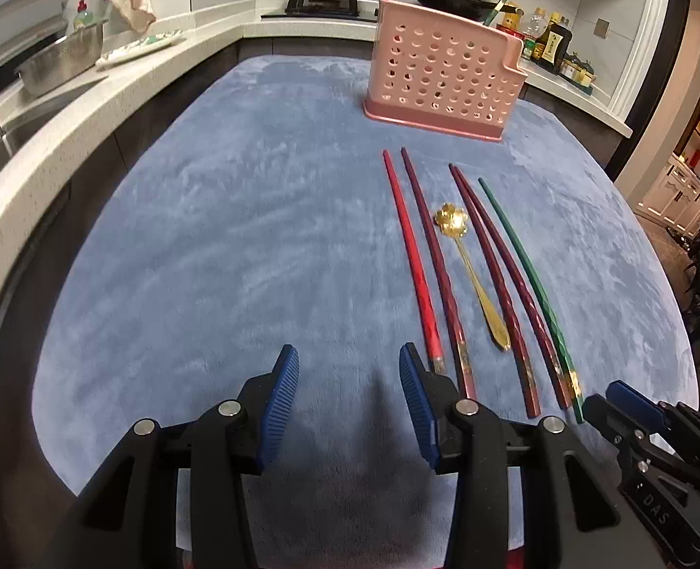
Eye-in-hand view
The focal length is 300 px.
| shallower of the spot at (477, 281) and the spot at (399, 129) | spot at (477, 281) |
| shallower of the spot at (179, 79) and the spot at (221, 51) | spot at (179, 79) |
| shallower of the spot at (325, 516) and the spot at (161, 303) | spot at (325, 516) |
| the spot at (391, 216) observed depth (millimetres) | 223 |
| distance between the spot at (325, 516) and the spot at (179, 79) (millimetres) | 567 |
